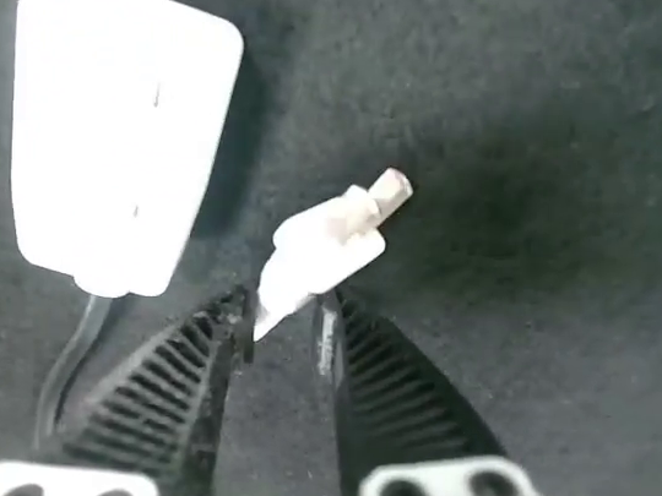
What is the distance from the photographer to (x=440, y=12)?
9.3cm

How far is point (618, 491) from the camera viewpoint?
0.170 m

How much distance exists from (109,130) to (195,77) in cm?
1.7

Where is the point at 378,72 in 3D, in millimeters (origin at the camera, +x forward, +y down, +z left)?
(98, -31, -8)

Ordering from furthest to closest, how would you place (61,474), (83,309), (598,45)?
1. (83,309)
2. (598,45)
3. (61,474)

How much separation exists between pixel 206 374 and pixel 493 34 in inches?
3.06

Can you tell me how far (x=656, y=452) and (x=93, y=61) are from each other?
0.554 feet

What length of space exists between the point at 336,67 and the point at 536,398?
0.099m

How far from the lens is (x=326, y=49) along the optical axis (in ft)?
0.313

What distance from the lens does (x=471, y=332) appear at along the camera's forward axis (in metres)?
0.133

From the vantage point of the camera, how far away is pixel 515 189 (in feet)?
0.367

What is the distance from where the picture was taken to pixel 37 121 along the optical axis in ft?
0.280

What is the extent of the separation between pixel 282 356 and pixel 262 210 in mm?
42

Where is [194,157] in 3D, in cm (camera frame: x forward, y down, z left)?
(9.0, -1.5, 2.2)

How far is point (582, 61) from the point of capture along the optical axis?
0.098 m

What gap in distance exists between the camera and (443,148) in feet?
0.349

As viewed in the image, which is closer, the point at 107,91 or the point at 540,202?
the point at 107,91

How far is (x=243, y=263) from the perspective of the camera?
12.1 centimetres

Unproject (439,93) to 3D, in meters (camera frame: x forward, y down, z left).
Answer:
(0.100, -0.028, -0.019)

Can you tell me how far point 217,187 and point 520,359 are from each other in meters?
0.083

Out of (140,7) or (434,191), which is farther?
(434,191)

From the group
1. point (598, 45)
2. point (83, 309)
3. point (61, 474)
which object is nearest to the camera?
point (61, 474)
